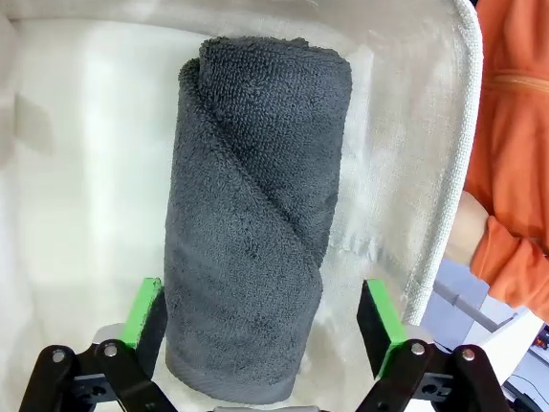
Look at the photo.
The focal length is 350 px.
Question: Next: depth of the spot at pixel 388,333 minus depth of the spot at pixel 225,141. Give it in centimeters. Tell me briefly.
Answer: Estimated -3.1 centimeters.

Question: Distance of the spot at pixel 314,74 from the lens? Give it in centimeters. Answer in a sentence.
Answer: I'd estimate 13.3 centimeters.

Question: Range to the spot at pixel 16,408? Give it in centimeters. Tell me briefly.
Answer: About 14.4 centimeters.

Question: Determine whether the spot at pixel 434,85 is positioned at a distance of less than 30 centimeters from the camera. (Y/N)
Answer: Y.

